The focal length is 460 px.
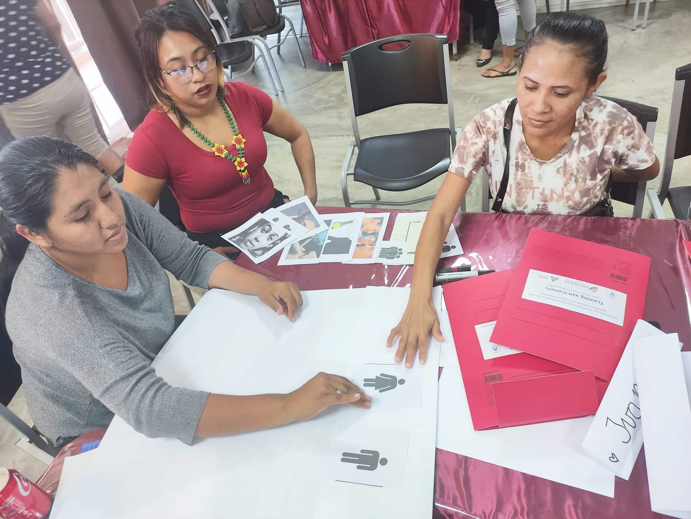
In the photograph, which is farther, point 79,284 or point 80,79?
point 80,79

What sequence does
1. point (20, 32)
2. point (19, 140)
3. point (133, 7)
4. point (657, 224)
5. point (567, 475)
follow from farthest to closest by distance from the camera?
point (133, 7) > point (20, 32) > point (657, 224) > point (19, 140) > point (567, 475)

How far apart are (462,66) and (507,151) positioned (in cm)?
296

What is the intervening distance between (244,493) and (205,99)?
1.19 meters

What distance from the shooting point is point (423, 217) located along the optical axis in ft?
4.08

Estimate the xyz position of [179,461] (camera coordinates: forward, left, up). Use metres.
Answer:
(0.83, 0.30, -0.36)

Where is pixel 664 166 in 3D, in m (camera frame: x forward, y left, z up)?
(1.43, -0.99, 0.29)

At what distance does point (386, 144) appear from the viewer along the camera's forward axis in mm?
2152

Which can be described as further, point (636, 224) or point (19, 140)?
point (636, 224)

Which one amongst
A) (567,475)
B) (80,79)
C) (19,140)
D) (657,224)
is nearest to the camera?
(567,475)

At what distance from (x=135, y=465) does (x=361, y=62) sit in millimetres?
1726

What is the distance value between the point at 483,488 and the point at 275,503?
1.06 ft

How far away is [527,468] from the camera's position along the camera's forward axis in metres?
0.69

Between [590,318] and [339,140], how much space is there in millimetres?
2667

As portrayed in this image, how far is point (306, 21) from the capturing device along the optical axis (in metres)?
4.03

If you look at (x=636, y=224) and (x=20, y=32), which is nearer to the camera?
(x=636, y=224)

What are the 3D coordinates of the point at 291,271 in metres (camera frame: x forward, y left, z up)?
(1.19, 0.14, -0.03)

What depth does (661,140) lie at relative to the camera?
250 centimetres

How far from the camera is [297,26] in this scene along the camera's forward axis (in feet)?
17.9

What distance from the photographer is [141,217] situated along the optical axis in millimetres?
1216

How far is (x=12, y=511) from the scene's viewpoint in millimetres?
743

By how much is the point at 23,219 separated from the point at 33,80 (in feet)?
6.99

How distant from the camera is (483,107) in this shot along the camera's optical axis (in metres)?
3.18
